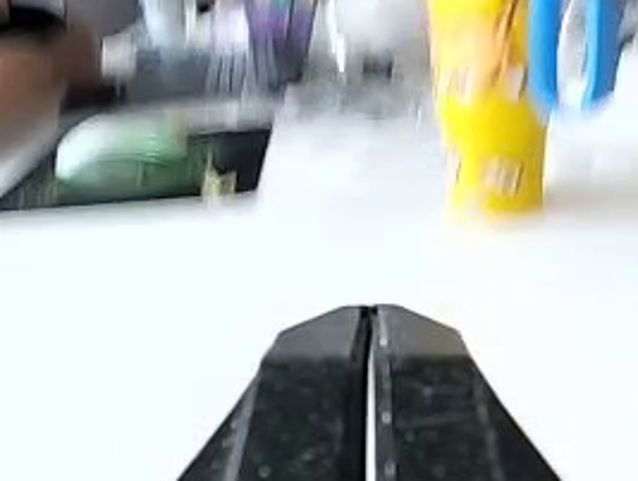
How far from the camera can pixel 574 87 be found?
1.485 feet

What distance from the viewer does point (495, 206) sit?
51.4cm

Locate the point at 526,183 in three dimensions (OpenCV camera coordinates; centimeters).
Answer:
(14.8, -4.0, 50.7)

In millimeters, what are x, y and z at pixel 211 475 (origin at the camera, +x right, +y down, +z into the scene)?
(-9, 20, 63)

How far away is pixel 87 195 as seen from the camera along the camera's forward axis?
66.1 cm

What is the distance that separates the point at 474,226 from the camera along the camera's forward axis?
525mm

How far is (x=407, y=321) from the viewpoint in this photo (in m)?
0.08

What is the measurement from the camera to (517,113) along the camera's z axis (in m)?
0.48

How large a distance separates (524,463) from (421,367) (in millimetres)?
15

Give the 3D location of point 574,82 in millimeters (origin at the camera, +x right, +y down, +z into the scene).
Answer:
(161, -99, 452)

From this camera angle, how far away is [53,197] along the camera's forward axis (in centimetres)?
66.3

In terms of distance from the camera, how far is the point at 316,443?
6.5cm

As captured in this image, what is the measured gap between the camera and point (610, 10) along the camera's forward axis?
1.356 feet
